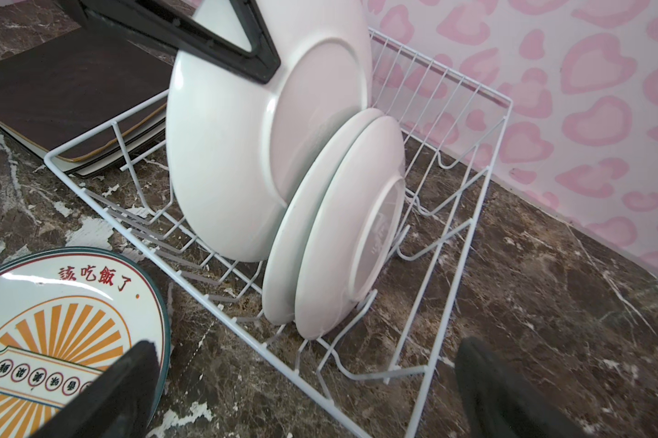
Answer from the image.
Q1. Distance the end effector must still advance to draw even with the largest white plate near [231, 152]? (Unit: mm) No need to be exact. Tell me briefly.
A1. The largest white plate near [231, 152] is 88mm ahead.

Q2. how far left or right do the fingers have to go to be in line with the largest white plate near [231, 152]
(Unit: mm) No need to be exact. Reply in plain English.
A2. 37mm left to line up with the largest white plate near [231, 152].

